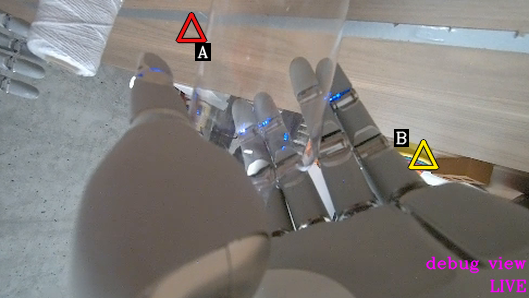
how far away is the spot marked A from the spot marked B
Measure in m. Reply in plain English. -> Straight-line distance, the spot marked B to the spot marked A: 0.483 metres.
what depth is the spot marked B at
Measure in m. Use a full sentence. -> From the lens, the spot marked B is about 0.504 metres away.
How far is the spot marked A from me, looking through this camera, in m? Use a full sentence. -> From the lens, the spot marked A is about 0.295 metres away.
